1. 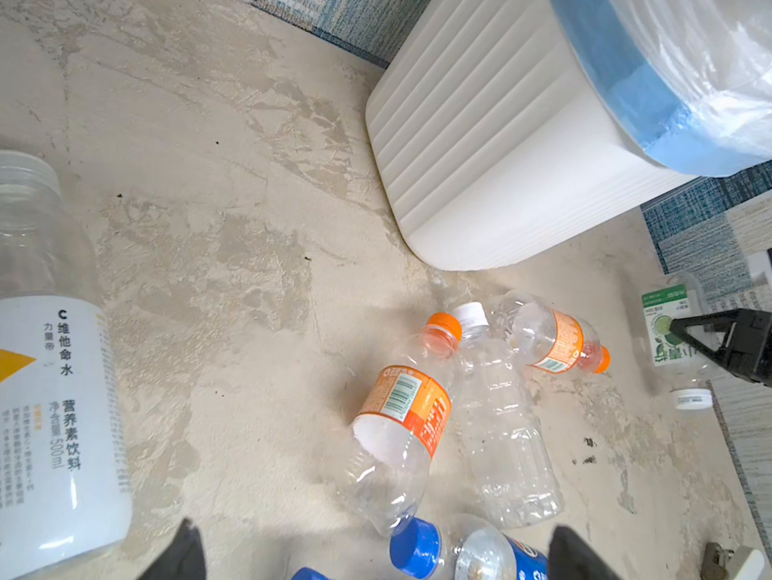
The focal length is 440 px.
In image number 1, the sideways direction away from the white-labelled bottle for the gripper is right.
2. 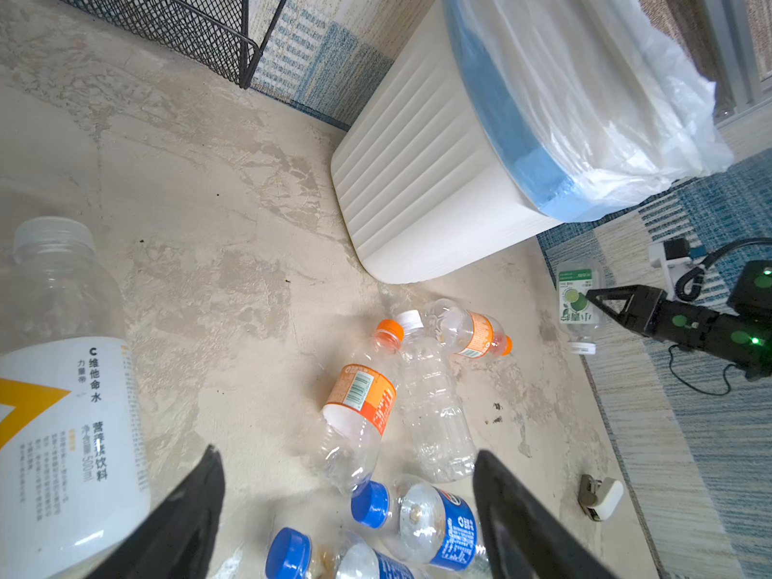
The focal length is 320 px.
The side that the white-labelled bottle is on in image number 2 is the left.
